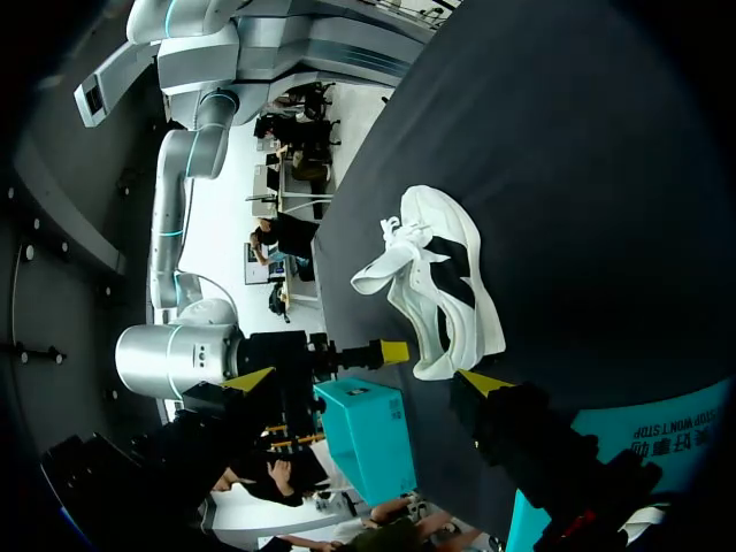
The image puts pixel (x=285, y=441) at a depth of 2.19 m.
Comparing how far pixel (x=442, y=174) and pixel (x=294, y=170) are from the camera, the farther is pixel (x=294, y=170).
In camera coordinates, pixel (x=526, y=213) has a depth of 0.24 m.
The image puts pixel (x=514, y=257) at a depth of 0.26 m.
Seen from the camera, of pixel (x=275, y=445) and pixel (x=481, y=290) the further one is pixel (x=275, y=445).
